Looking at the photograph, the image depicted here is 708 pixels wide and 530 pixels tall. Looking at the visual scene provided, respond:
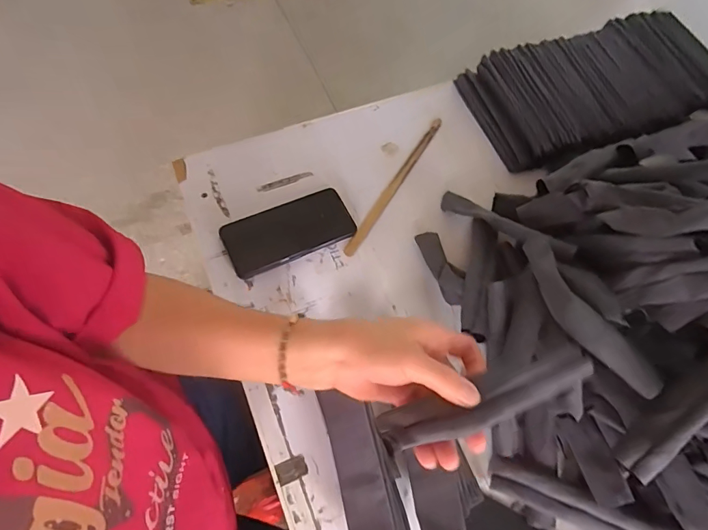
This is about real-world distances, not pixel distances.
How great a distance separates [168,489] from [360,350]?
18.4 cm

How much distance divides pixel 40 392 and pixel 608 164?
62.9 cm

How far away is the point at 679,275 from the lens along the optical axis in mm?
381

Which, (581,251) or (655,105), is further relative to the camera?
(655,105)

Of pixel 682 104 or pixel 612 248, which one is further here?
pixel 682 104

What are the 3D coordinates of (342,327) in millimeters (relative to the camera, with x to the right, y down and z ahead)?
(-9, 49, 324)

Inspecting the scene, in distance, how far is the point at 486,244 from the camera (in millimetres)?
544

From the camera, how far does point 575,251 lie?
468mm

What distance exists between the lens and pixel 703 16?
0.681 metres

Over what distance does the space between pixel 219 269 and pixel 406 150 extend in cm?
31.9

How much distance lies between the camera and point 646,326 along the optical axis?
1.391 feet

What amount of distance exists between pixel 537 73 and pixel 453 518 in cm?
61.1

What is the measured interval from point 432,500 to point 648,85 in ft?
2.129

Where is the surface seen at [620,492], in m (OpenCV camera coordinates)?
(0.248, 0.212, 0.386)

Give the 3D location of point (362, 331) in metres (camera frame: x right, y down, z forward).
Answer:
(0.007, 0.051, 0.317)

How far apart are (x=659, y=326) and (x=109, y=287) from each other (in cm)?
50.1

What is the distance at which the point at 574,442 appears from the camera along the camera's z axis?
1.443 feet

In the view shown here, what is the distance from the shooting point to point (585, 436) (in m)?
0.438

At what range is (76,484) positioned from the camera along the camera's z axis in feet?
0.766

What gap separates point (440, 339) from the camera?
33.4cm

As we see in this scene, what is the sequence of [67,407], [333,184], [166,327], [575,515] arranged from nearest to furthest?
[67,407] < [166,327] < [575,515] < [333,184]

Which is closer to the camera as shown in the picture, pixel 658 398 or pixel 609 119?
pixel 658 398

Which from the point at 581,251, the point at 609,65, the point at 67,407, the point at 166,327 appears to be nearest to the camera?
the point at 67,407
